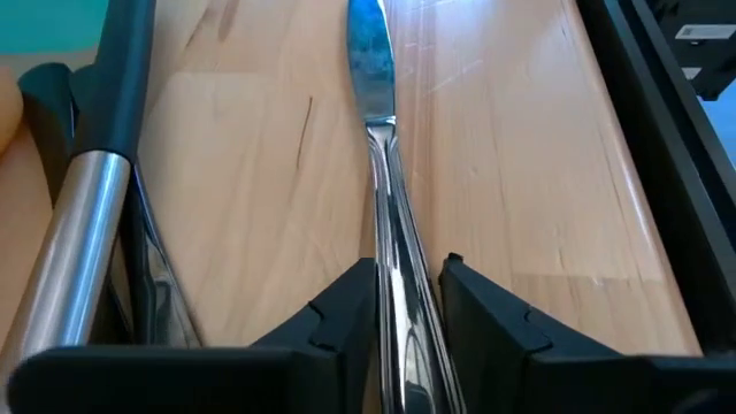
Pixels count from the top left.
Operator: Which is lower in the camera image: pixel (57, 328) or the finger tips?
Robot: pixel (57, 328)
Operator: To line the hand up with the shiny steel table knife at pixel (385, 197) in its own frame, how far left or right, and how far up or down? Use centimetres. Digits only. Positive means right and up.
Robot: [-0.6, 2.1]
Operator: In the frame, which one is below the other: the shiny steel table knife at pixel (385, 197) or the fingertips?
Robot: the fingertips
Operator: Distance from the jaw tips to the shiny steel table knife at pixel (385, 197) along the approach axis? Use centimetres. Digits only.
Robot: 1.1
